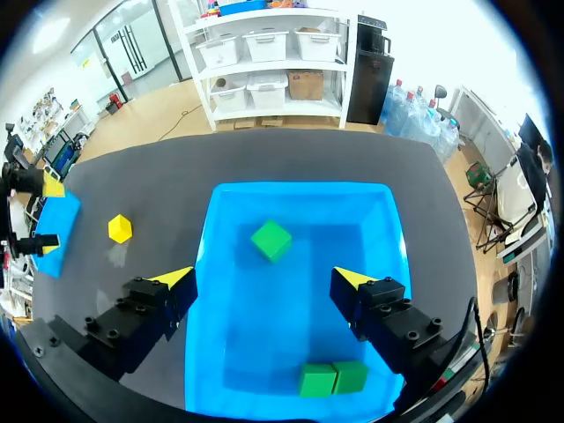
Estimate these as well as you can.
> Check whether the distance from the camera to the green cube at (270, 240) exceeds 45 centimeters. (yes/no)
no
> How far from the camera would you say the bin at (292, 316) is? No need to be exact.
roughly 16 centimeters
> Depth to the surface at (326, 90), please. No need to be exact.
roughly 138 centimeters
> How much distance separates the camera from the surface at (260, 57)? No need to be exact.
roughly 95 centimeters
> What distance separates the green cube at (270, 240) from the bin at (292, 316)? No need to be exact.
roughly 8 centimeters
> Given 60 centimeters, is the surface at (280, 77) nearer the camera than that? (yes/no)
no
